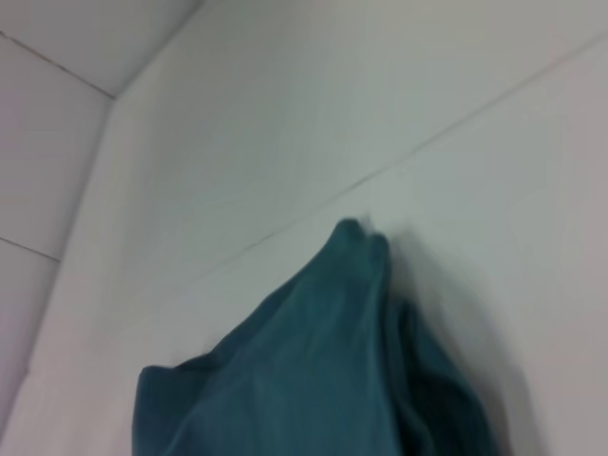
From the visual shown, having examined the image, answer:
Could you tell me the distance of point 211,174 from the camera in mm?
676

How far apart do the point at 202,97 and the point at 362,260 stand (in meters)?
0.51

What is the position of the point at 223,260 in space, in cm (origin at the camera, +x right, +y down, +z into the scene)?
(-8.5, 3.0, 56.5)

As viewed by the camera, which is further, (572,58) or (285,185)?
(285,185)

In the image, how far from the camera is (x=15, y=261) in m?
0.95

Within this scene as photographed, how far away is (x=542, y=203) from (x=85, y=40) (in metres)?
0.99

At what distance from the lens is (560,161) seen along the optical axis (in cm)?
32.0

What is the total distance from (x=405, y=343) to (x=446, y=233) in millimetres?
77

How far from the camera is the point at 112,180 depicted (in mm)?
980

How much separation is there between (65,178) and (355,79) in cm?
74.1

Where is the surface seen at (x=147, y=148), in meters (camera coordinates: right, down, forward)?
(-0.255, -0.128, 0.910)

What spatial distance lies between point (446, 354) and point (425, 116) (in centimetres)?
18.7

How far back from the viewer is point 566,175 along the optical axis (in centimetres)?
31.3

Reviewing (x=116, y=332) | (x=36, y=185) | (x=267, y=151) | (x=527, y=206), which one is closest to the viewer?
(x=527, y=206)

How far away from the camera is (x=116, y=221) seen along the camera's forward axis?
0.87 metres

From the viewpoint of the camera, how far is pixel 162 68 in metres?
1.04

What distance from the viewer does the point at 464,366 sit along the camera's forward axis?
31.2 cm

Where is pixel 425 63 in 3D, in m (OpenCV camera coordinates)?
(0.089, -0.130, 0.449)

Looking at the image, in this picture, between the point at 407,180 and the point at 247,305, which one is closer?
the point at 407,180

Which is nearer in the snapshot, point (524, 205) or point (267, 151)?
point (524, 205)

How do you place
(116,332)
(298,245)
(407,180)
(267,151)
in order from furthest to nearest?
1. (116,332)
2. (267,151)
3. (298,245)
4. (407,180)

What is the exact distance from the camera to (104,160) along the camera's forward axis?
1.08m

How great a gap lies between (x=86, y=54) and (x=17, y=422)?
26.31 inches
